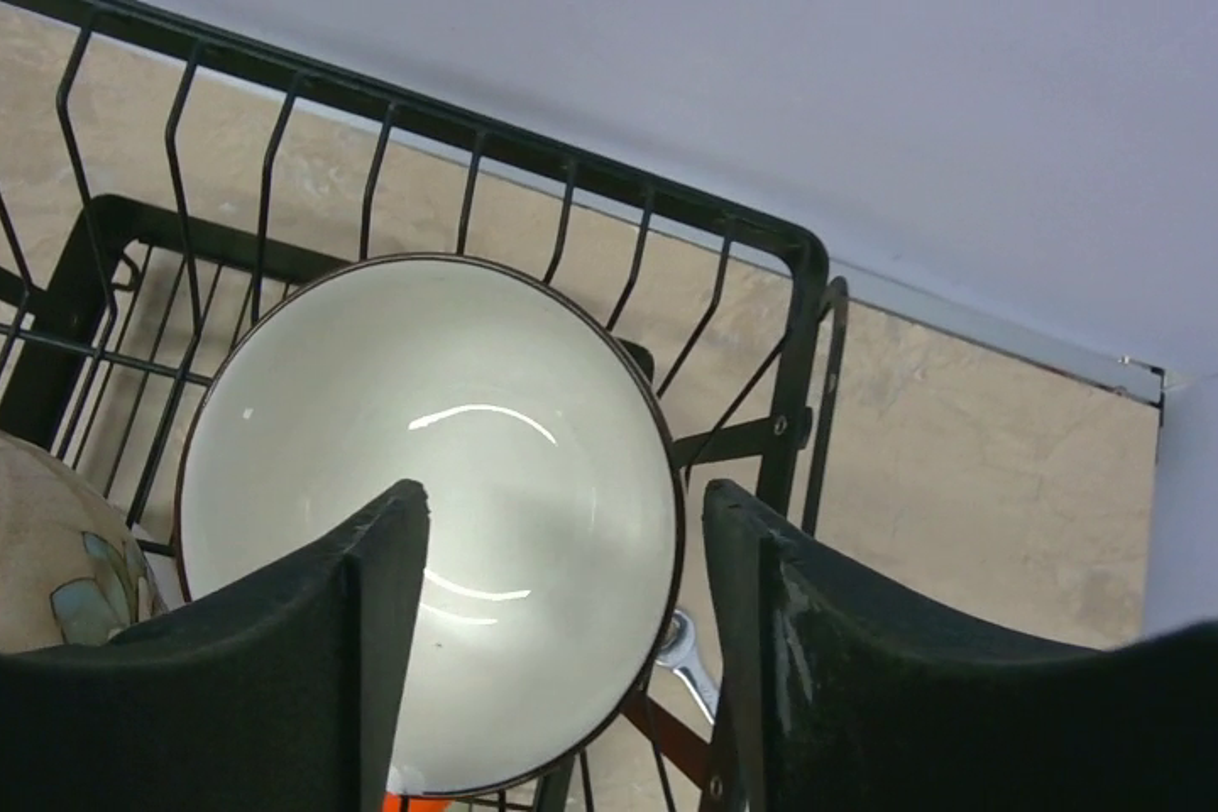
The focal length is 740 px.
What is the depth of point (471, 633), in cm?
16.9
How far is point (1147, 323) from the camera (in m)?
0.496
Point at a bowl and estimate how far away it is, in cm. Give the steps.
Pixel: (427, 373)
Opposite edges: (256, 325), (629, 689)
Size in pixels = sqrt((629 - 256)^2 + (689 - 325)^2) = 521 px
Actual size: about 10.9 cm
Depth = focal length * actual size / size in pixels = 740 * 10.9 / 521 = 15.5 cm
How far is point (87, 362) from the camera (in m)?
0.386
